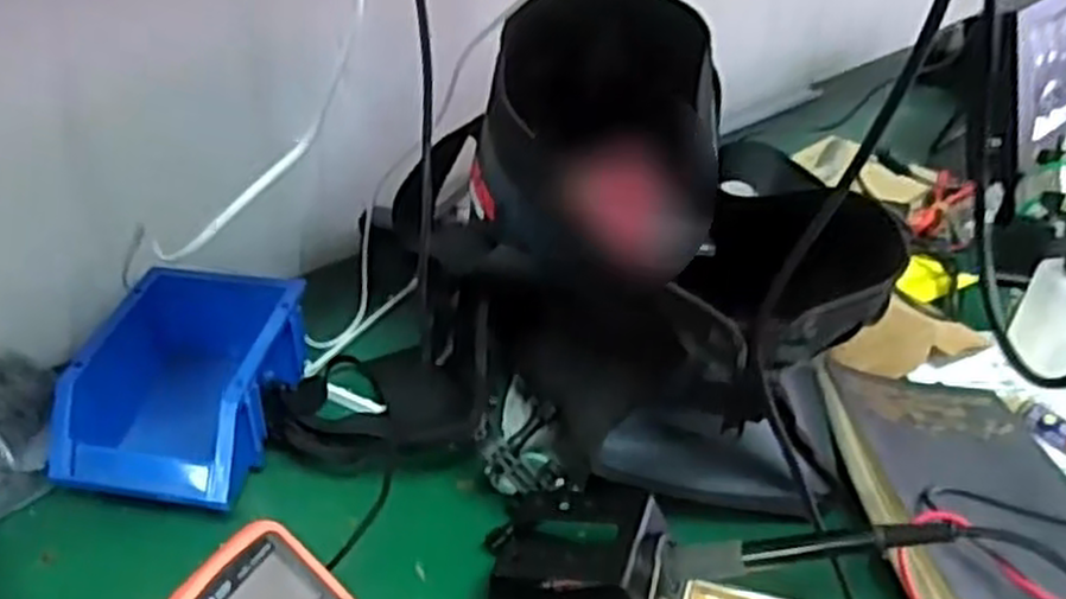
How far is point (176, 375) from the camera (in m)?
0.59
